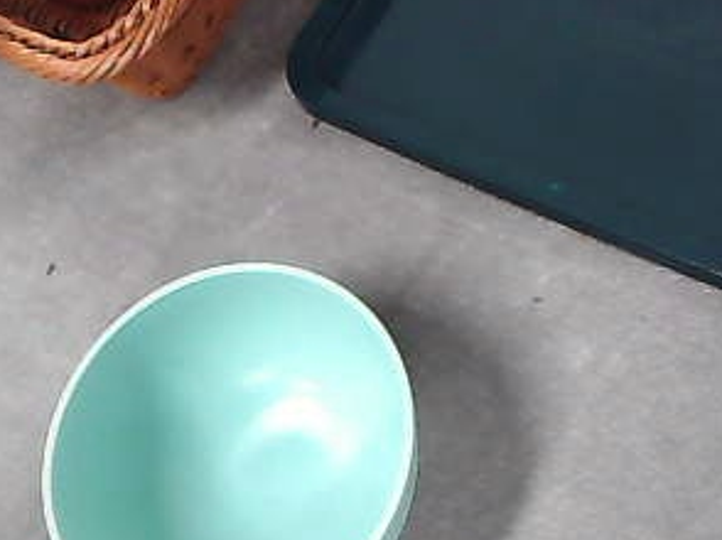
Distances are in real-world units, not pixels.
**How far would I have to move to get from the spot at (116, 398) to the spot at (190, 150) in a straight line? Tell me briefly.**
Just about 0.133 m.

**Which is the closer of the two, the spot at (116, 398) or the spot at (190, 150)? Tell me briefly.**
The spot at (116, 398).

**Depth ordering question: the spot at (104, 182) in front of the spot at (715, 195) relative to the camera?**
No.

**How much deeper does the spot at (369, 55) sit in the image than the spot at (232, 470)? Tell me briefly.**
0.066 m.

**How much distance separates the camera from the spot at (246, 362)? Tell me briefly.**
Estimated at 0.380 m.

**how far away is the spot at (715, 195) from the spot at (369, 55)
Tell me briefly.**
Straight line: 0.145 m.

